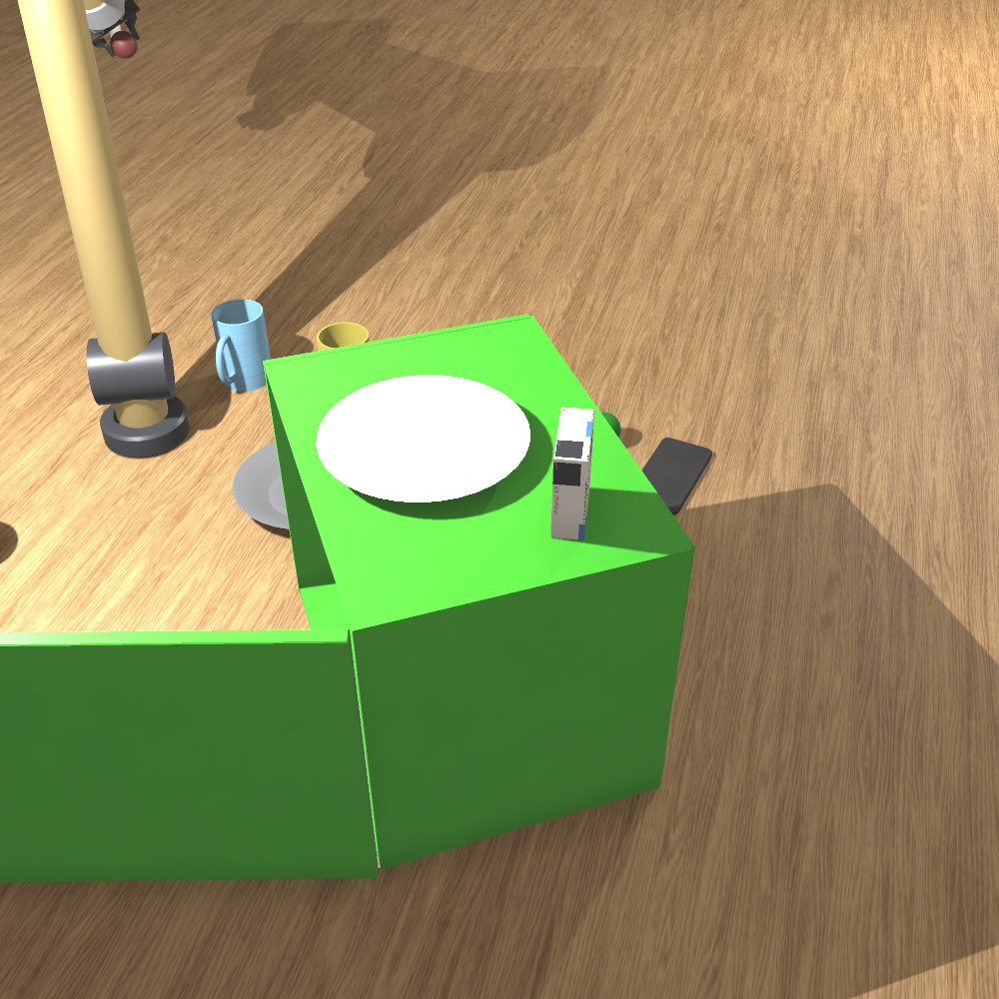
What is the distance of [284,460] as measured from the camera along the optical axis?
1.227 m

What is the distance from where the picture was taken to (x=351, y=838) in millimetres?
1018

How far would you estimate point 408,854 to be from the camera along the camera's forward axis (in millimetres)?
1068

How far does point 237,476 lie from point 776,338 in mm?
855

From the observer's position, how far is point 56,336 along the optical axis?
179.3 centimetres

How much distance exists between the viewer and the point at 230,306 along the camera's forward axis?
5.445ft

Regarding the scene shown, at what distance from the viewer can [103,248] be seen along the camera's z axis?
139.8cm

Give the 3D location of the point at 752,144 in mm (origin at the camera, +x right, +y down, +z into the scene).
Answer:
(521, -731, 2365)

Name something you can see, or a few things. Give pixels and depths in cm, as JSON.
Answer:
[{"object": "phone", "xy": [675, 471], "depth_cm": 151.6}, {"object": "mug", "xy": [241, 344], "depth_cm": 162.5}]

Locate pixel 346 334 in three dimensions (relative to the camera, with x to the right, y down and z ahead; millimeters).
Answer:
(-218, -235, 1631)

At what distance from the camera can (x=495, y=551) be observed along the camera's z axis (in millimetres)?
934

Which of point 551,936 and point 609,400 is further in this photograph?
point 609,400

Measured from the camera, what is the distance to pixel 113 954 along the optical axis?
3.297 feet

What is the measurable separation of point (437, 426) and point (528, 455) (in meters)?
0.093

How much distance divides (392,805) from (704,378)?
912 millimetres

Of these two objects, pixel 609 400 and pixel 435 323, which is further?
pixel 435 323

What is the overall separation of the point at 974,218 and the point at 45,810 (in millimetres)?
1856

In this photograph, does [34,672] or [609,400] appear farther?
[609,400]
